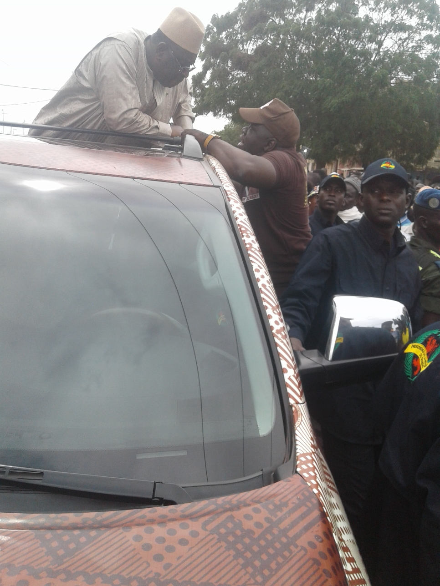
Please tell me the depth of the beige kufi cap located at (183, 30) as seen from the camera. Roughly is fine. 12 ft
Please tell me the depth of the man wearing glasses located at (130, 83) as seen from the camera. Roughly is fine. 12 ft
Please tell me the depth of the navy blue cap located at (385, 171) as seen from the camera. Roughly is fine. 12 ft
